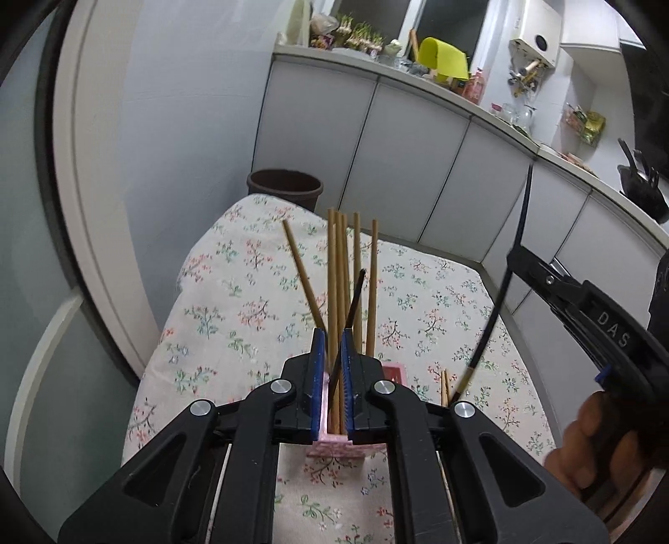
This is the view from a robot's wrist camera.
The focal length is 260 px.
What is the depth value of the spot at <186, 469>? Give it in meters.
0.039 m
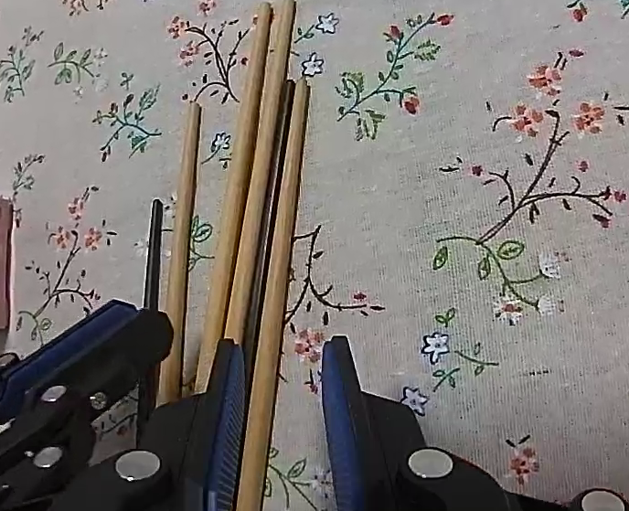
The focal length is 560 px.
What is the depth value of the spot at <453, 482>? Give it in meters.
0.078 m
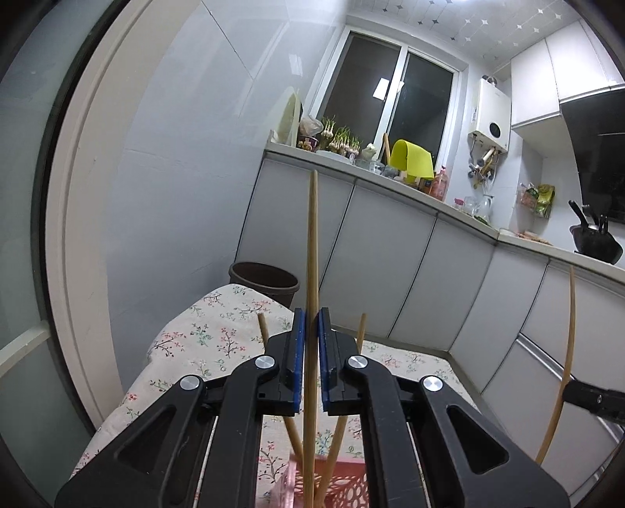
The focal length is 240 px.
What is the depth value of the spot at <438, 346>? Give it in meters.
1.096 m
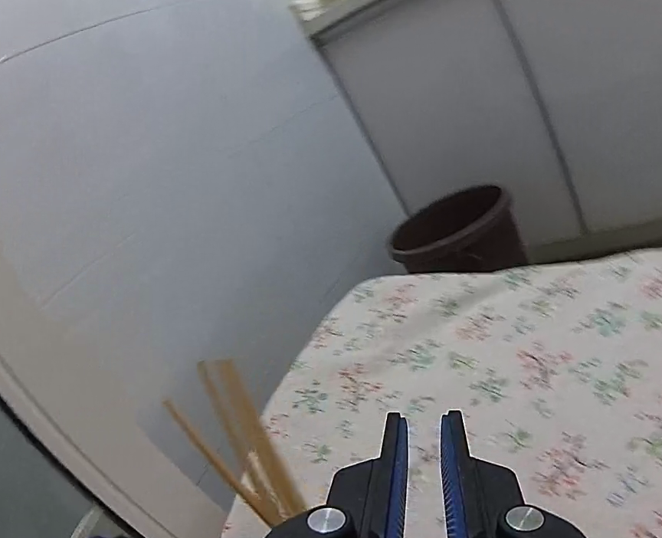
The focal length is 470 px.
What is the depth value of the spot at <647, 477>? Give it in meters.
0.242 m
